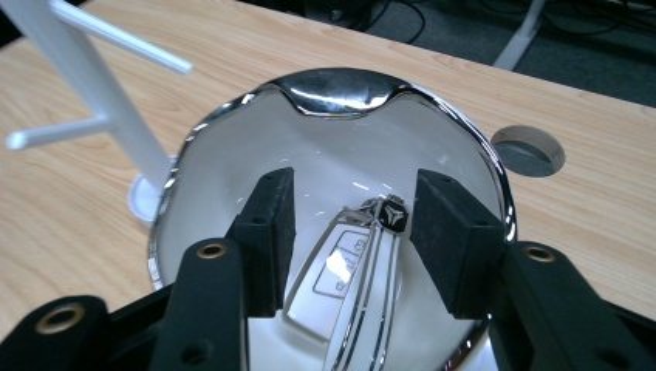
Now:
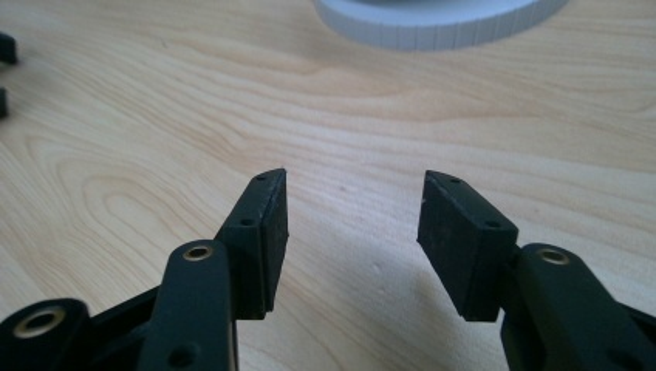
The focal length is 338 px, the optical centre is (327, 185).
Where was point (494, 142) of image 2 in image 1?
out of view
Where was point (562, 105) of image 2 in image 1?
out of view
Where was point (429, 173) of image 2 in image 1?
on the gripper
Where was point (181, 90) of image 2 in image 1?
out of view
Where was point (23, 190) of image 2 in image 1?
out of view
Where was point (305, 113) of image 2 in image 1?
out of view
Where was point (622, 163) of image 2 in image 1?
out of view
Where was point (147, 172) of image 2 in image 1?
out of view
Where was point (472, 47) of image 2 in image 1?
out of view
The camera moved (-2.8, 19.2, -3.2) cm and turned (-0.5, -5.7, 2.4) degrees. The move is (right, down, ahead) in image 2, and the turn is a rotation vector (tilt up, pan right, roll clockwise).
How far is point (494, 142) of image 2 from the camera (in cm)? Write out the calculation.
Match in image 1: out of view, so can't triangulate
Depth ~ 14.5 cm
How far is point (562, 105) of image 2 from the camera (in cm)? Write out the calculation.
Match in image 1: out of view, so can't triangulate
Depth ~ 14.9 cm
